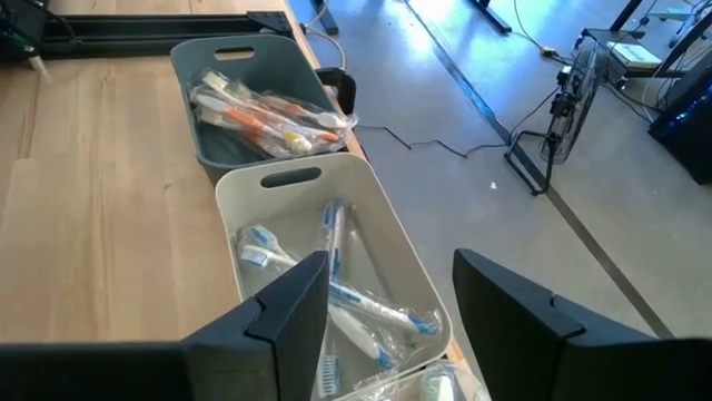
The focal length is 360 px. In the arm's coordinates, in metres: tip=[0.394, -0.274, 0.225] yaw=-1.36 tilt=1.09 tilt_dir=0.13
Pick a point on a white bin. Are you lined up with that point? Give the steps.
White bin: pixel (378, 212)
Going straight down, the gripper lands: below the picture
Gap right in the picture ≈ 0.030 m
Gap up in the picture ≈ 0.151 m
Picture right, in the arm's axes = (cos(yaw), sin(yaw)) = (cos(-1.36), sin(-1.36)) = (0.209, -0.978)
Picture up, in the arm's axes = (-sin(yaw), cos(yaw)) = (0.978, 0.209)
Move = gap right · picture right + gap up · picture up = 0.030 · (0.209, -0.978) + 0.151 · (0.978, 0.209) = (0.154, 0.002) m
New position = tip + move = (0.394, -0.274) + (0.154, 0.002) = (0.548, -0.272) m
Length of the move = √(0.154² + 0.002²) = 0.154 m
Lined up (within 0.02 m)? 0.154 ≥ 0.02, so no
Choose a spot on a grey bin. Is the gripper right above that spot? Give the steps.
Grey bin: pixel (211, 56)
Going straight down, the gripper lands: below the picture
Gap right in the picture ≈ -0.170 m
Gap up in the picture ≈ 0.346 m
Picture right, in the arm's axes = (cos(yaw), sin(yaw)) = (cos(-1.36), sin(-1.36)) = (0.209, -0.978)
Picture up, in the arm's axes = (-sin(yaw), cos(yaw)) = (0.978, 0.209)
Move = gap right · picture right + gap up · picture up = -0.170 · (0.209, -0.978) + 0.346 · (0.978, 0.209) = (0.303, 0.239) m
New position = tip + move = (0.394, -0.274) + (0.303, 0.239) = (0.697, -0.035) m
Length of the move = √(0.303² + 0.239²) = 0.386 m
Lined up (within 0.02 m)? 0.386 ≥ 0.02, so no
